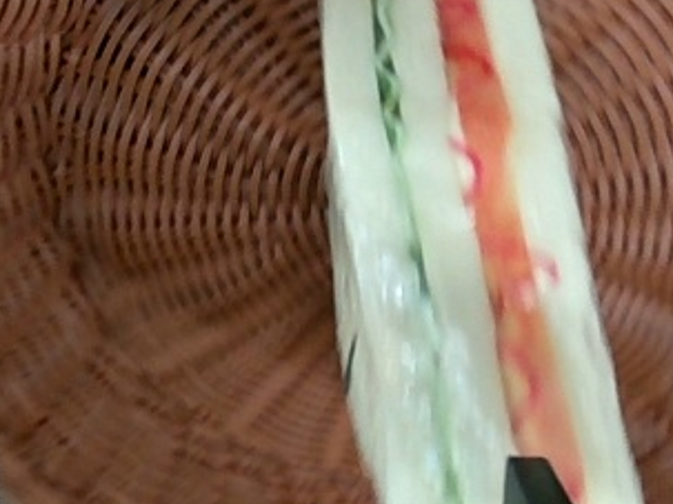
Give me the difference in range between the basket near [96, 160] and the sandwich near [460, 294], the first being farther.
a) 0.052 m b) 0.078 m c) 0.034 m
b)
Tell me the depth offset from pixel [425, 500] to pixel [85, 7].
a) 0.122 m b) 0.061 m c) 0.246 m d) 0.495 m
b)
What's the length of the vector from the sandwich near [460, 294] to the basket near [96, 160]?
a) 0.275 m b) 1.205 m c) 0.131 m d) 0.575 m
c)
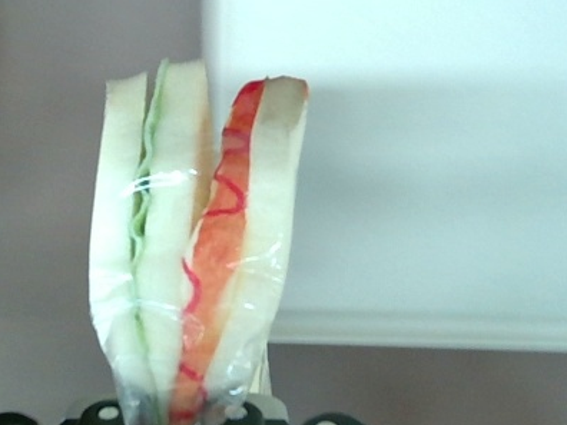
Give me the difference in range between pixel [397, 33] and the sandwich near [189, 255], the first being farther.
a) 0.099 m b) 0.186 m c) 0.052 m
b)
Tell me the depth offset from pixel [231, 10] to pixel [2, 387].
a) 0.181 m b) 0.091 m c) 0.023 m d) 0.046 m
b)
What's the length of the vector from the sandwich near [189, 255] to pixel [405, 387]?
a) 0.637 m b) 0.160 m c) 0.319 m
c)
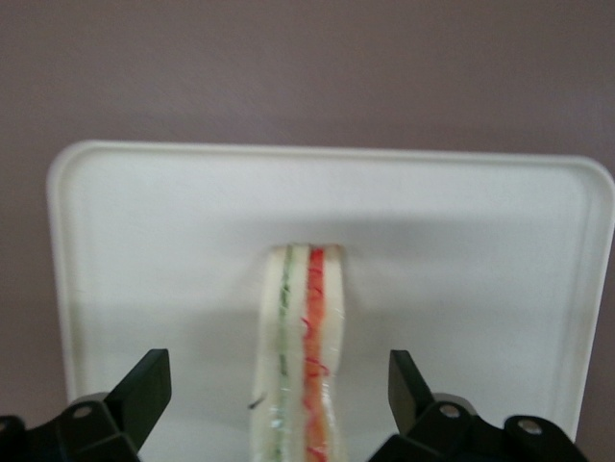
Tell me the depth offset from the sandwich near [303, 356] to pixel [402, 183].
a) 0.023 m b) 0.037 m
b)
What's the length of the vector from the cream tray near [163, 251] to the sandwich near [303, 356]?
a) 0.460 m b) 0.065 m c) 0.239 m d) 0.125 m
d)
